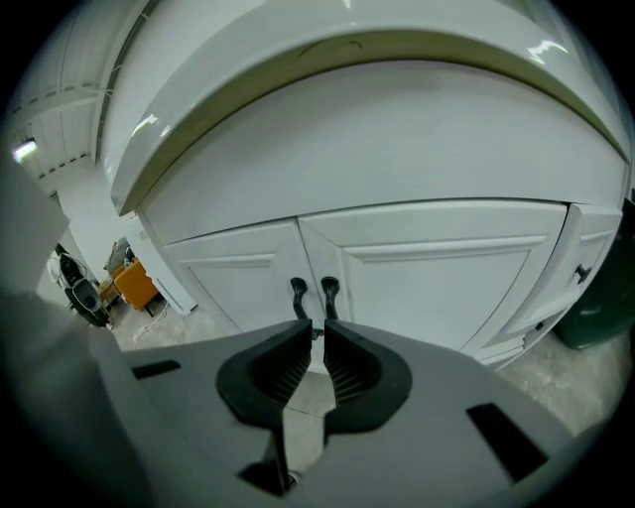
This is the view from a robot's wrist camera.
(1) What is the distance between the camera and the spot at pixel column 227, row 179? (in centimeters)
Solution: The spot at pixel column 227, row 179 sits about 10.9 cm away.
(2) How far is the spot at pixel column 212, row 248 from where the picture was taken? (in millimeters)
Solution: Estimated at 168 mm.
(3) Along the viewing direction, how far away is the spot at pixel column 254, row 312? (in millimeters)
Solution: The camera is 244 mm from the spot at pixel column 254, row 312.
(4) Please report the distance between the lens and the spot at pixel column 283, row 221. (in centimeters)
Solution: Approximately 12.6 cm.
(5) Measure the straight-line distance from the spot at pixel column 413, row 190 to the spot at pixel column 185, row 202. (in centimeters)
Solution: It comes to 22.0 cm.
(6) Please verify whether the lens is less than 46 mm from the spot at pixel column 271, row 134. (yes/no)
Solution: No.
